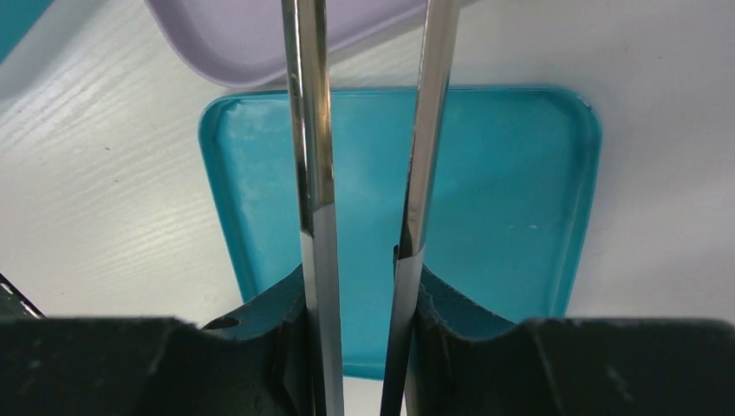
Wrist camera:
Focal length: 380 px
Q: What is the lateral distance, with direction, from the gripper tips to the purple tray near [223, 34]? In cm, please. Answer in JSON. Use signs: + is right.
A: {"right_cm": -6.3}
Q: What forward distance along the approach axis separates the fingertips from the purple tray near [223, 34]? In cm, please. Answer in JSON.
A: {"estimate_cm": 8.8}
